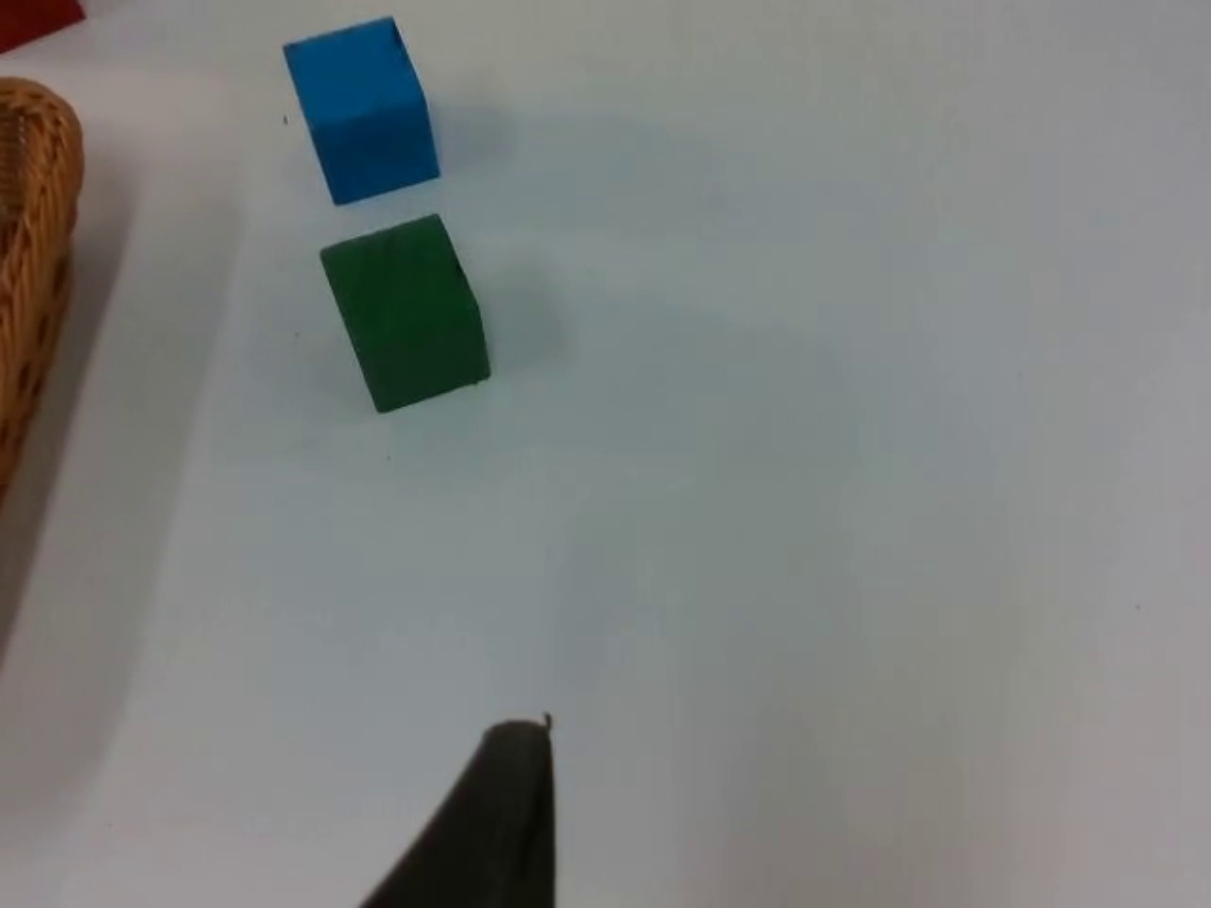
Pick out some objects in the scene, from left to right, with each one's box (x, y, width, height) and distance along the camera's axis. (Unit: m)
- blue cube: [284, 17, 155, 187], 0.472 m
- green cube: [322, 216, 168, 196], 0.429 m

